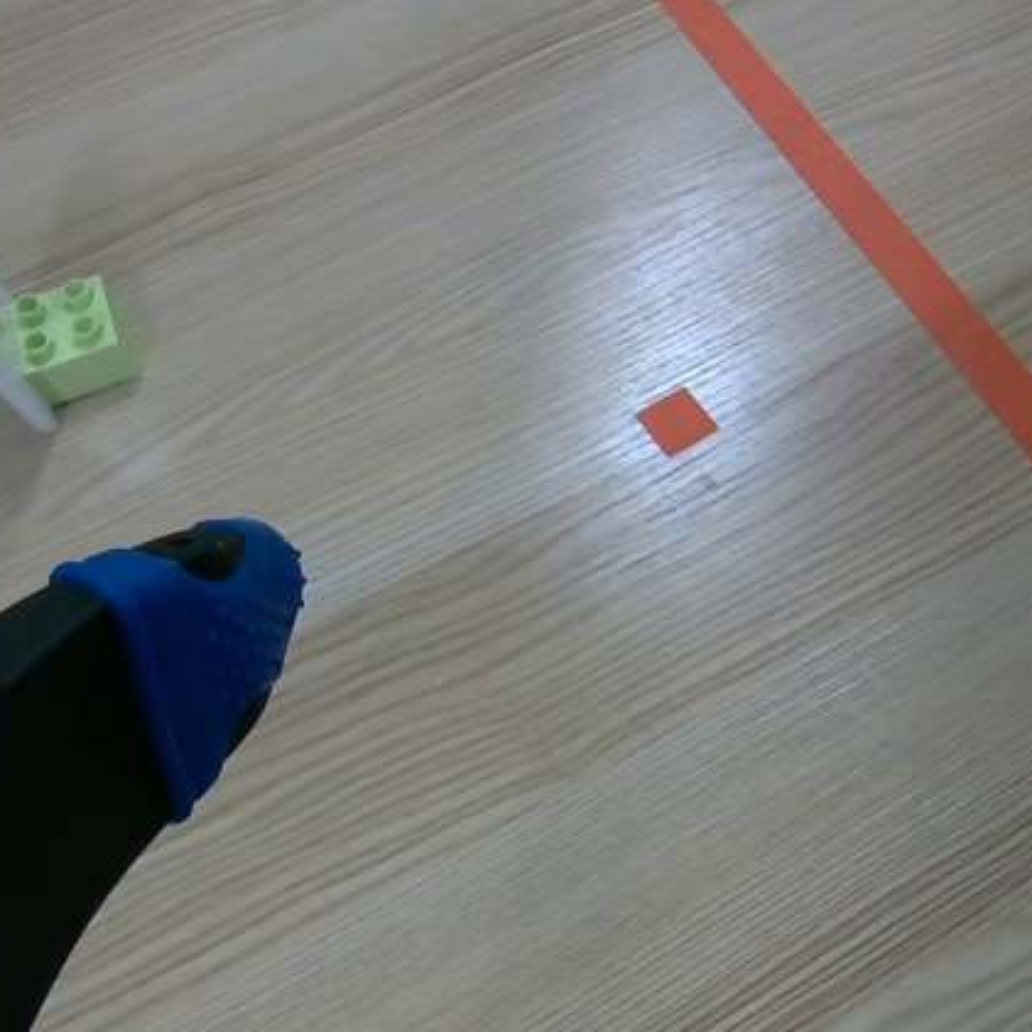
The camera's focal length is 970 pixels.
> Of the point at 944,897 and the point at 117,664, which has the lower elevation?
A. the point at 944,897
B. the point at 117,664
A
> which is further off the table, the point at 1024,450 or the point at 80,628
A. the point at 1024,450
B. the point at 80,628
B
